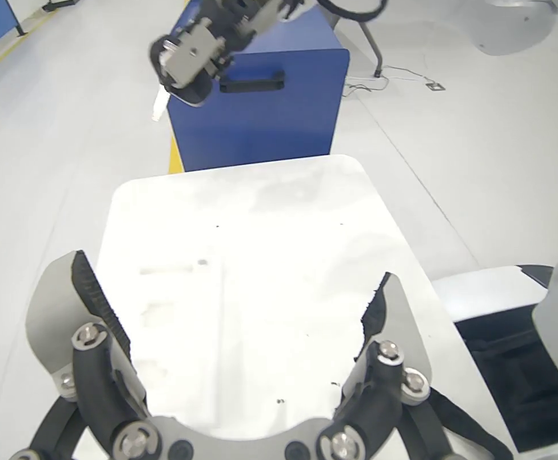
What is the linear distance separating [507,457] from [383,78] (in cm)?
267.0

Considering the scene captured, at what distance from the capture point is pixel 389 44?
2.928m

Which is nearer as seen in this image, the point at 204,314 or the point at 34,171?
the point at 204,314

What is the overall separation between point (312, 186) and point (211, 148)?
28.6 cm

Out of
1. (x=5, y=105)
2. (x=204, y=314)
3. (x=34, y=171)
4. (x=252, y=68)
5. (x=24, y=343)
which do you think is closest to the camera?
(x=204, y=314)

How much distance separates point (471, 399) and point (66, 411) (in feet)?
1.574

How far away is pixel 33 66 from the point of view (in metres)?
2.736

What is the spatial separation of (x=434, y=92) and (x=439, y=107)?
8.49 inches

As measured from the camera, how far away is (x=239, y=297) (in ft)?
1.496

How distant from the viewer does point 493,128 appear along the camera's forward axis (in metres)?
2.006

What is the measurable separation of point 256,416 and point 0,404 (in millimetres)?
1154

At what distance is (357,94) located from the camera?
227.1 cm

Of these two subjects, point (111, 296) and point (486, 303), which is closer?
point (111, 296)

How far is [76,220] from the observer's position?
1346mm

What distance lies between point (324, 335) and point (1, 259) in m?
1.653

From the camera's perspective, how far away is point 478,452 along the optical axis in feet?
1.065

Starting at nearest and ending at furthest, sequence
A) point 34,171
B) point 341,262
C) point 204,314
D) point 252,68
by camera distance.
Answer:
point 204,314 < point 341,262 < point 252,68 < point 34,171

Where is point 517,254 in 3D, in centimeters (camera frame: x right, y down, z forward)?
(108.8, 11.2, 133.1)

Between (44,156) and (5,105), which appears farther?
(5,105)

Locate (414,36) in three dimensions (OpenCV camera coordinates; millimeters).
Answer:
(1386, -1975, 3092)

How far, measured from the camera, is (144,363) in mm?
344

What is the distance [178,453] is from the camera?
0.051 m

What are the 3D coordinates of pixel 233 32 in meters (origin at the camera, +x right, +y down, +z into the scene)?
(-0.036, -0.156, 0.226)
